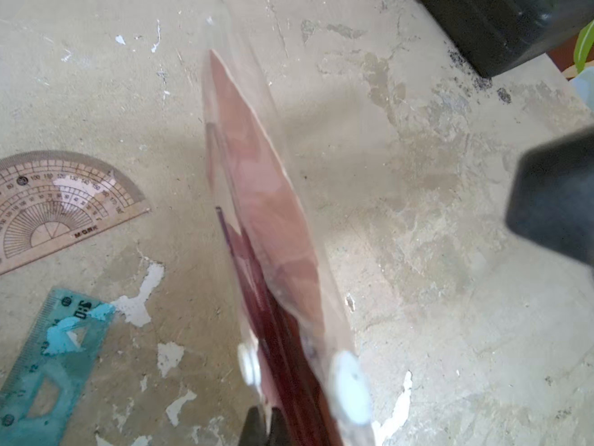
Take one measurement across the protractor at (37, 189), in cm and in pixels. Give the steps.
Real size ≈ 5.6 cm
Endpoints: (22, 153), (62, 248)
Size in pixels = √((62 − 22)² + (248 − 153)²) = 103 px
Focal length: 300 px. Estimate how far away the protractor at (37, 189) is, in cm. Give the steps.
Distance from the camera = focal length × real size / size in pixels = 300 × 5.6 / 103 = 16.3 cm
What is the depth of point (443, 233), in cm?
23.4
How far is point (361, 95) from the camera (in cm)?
25.7
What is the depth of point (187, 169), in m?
0.19
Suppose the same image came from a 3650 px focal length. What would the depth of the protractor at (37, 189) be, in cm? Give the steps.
Distance from the camera = focal length × real size / size in pixels = 3650 × 5.6 / 103 = 198.4 cm
